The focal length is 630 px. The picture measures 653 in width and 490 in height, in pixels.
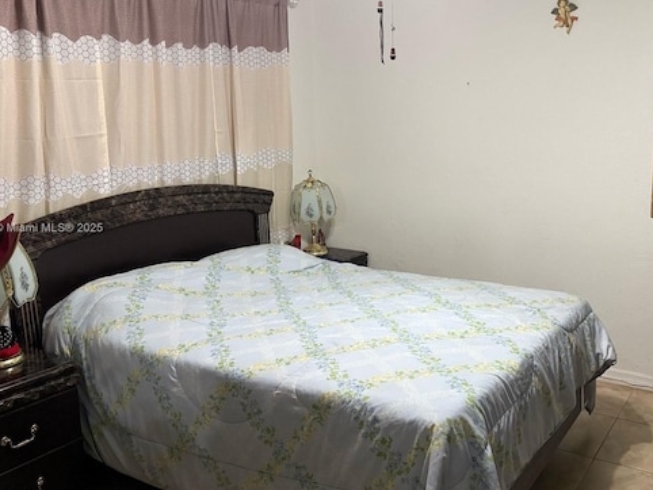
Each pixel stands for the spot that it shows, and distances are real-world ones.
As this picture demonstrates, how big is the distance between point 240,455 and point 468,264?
7.20 feet

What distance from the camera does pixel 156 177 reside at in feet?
10.8

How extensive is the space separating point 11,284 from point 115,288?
418mm

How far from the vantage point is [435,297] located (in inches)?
111

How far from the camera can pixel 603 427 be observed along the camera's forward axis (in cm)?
296

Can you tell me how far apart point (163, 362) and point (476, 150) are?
7.44ft

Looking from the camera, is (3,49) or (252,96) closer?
(3,49)

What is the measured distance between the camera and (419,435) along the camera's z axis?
5.68 ft

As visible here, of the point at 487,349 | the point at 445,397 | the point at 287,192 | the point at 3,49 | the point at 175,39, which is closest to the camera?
the point at 445,397

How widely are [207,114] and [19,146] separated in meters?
1.04

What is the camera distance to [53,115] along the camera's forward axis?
2.83 metres

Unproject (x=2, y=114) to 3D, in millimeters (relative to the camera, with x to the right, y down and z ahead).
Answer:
(-1337, -541, 2656)

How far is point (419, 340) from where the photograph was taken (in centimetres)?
229

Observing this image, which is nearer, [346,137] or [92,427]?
[92,427]

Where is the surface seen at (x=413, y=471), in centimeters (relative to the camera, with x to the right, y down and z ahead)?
(24, 63, 174)

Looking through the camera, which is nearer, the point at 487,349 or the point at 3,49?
the point at 487,349

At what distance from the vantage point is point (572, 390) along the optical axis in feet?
7.86

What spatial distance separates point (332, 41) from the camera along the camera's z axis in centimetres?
415

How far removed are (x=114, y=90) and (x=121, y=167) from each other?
37 centimetres

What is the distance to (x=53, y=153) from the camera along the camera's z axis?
2840mm

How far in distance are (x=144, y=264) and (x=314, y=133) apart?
1.65m

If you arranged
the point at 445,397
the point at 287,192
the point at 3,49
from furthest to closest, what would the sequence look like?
1. the point at 287,192
2. the point at 3,49
3. the point at 445,397

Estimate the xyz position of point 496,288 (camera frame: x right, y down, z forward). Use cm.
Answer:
(80, 21, 290)
